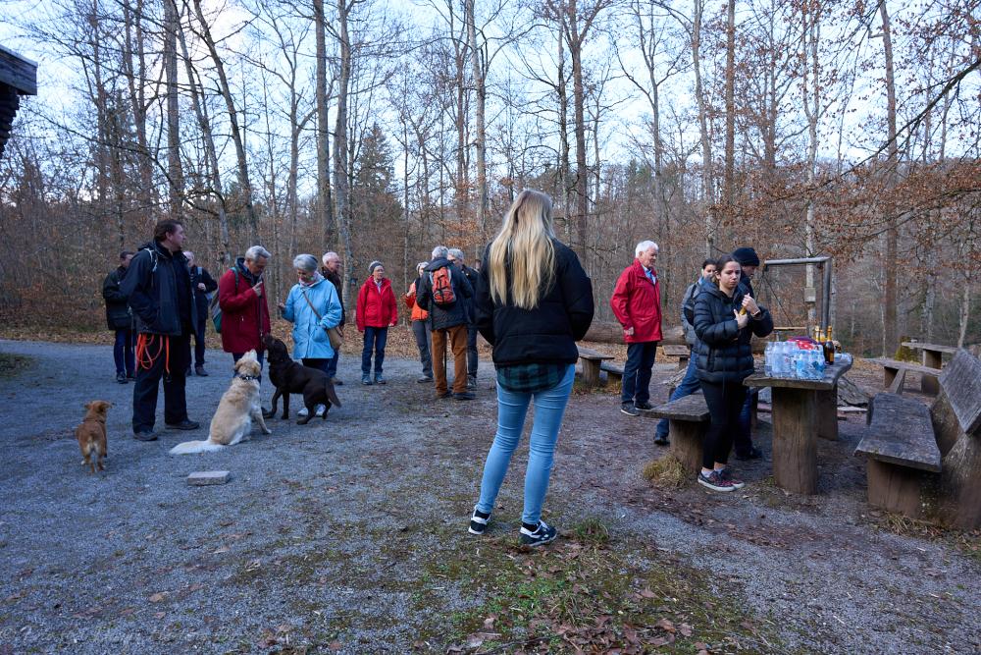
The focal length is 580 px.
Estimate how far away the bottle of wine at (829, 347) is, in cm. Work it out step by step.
Opposite edges: (827, 326), (831, 364)
Actual span ≈ 34.4 cm
Span in pixels = √((831 − 827)² + (364 − 326)²) = 38 px
Depth = focal length × actual span ÷ span in pixels = 580 × 34.4 ÷ 38 = 525.1 cm
